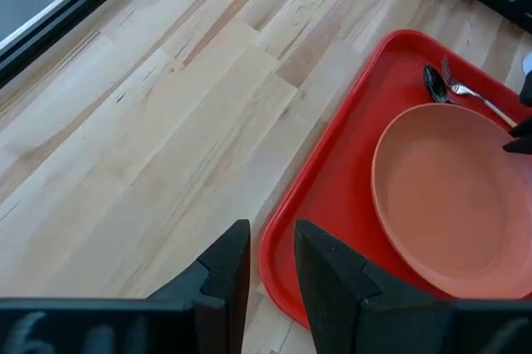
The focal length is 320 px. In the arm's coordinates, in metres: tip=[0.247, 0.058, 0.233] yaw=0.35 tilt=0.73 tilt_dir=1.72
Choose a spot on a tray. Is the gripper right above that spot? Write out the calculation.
Tray: pixel (323, 177)
Where the gripper would land: (215, 279)
Gap right in the picture: about 0.129 m
Gap up in the picture: about 0.123 m
Picture right, in the arm's axes = (cos(yaw), sin(yaw)) = (cos(0.35), sin(0.35)) = (0.939, 0.343)
Picture up, in the arm's axes = (-sin(yaw), cos(yaw)) = (-0.343, 0.939)
Move = gap right * picture right + gap up * picture up = 0.129 * (0.939, 0.343) + 0.123 * (-0.343, 0.939) = (0.079, 0.160) m
New position = tip + move = (0.247, 0.058) + (0.079, 0.160) = (0.326, 0.218) m
Length of the move = sqrt(0.079^2 + 0.160^2) = 0.178 m
Lined up (within 0.02 m)? 0.178 >= 0.02, so no
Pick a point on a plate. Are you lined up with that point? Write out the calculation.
Plate: pixel (461, 207)
Where the gripper would land: (215, 279)
Gap right in the picture: about 0.319 m
Gap up in the picture: about 0.093 m
Picture right, in the arm's axes = (cos(yaw), sin(yaw)) = (cos(0.35), sin(0.35)) = (0.939, 0.343)
Picture up, in the arm's axes = (-sin(yaw), cos(yaw)) = (-0.343, 0.939)
Move = gap right * picture right + gap up * picture up = 0.319 * (0.939, 0.343) + 0.093 * (-0.343, 0.939) = (0.268, 0.197) m
New position = tip + move = (0.247, 0.058) + (0.268, 0.197) = (0.515, 0.255) m
Length of the move = sqrt(0.268^2 + 0.197^2) = 0.333 m
Lined up (within 0.02 m)? 0.333 >= 0.02, so no
